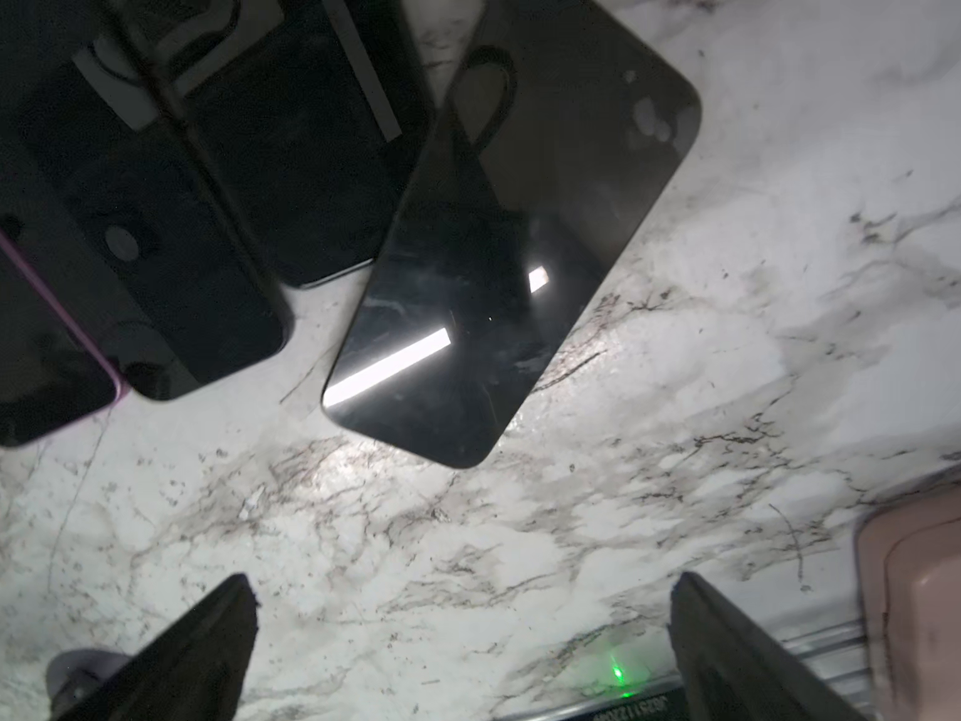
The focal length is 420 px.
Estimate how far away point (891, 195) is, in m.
0.14
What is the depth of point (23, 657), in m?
0.24
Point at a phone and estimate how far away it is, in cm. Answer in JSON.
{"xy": [568, 118], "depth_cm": 12.4}
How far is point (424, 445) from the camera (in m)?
0.17
